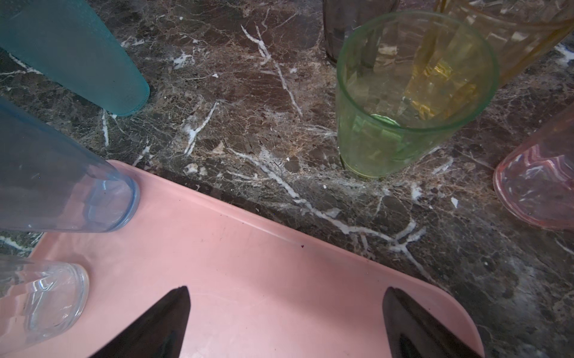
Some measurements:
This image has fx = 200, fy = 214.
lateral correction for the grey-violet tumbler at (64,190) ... left
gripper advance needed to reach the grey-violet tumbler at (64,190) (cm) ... 7
